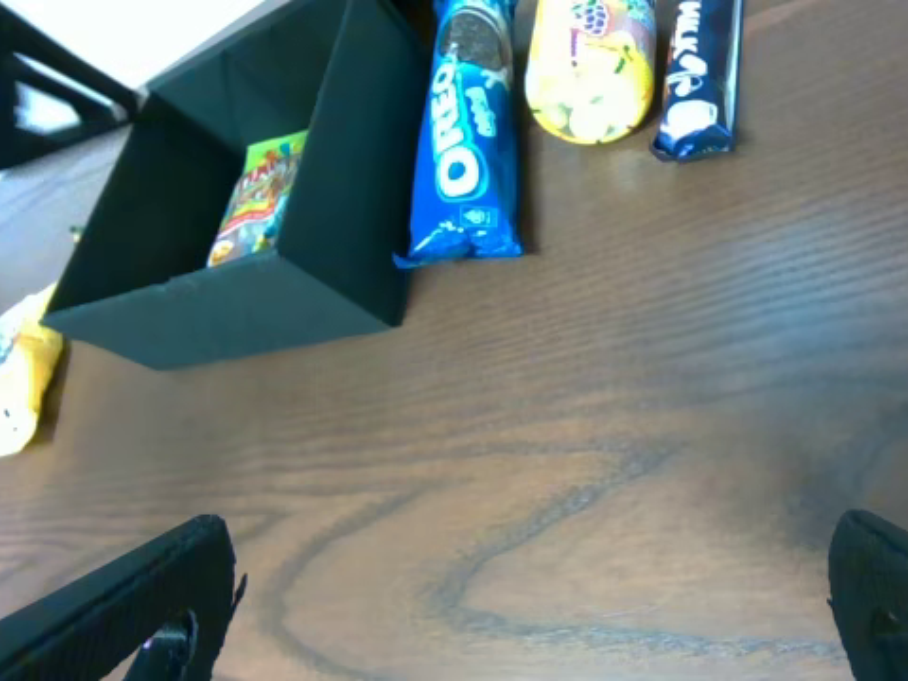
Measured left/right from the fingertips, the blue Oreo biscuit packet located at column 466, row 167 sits 27 millimeters left.
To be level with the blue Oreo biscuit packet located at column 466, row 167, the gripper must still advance 220 millimeters.
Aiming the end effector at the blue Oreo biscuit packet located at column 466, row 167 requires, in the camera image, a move up.
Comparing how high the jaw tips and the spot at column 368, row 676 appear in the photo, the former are higher.
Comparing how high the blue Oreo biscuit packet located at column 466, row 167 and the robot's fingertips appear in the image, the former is higher.
